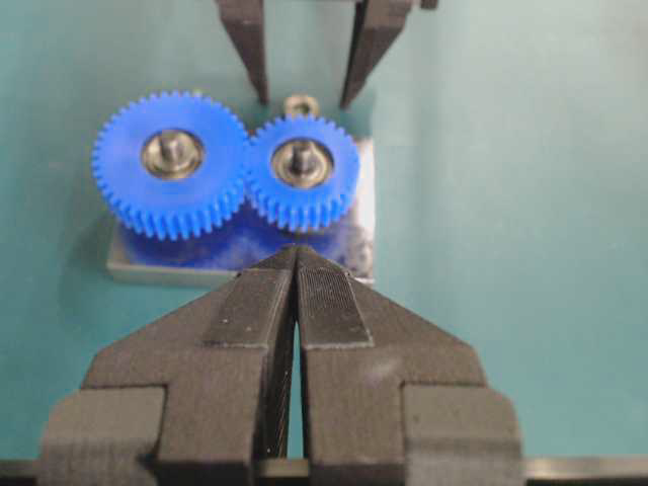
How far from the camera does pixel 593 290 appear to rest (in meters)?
0.394

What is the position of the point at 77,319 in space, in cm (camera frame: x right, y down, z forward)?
(-13.5, 4.6, 37.0)

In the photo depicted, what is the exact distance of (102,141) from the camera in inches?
13.81

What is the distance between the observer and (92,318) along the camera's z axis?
37.1 centimetres

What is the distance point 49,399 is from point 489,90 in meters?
0.355

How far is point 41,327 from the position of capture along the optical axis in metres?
0.367

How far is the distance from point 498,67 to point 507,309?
7.70 inches

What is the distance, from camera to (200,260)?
1.211 ft

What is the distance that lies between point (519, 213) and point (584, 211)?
4.4cm

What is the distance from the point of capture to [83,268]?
0.386 m

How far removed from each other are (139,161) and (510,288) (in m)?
0.230

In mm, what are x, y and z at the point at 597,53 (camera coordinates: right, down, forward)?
(219, -143, 492)

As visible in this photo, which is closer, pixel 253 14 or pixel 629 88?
pixel 253 14

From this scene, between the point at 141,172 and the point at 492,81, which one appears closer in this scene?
the point at 141,172

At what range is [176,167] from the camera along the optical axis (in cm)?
34.4

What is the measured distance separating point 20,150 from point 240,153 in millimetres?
171

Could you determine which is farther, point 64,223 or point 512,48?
point 512,48

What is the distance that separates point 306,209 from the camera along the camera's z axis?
1.104 ft

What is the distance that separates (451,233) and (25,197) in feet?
0.888

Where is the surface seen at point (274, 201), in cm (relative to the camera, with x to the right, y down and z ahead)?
(-2.0, -1.9, 33.8)

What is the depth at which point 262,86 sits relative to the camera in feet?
1.319
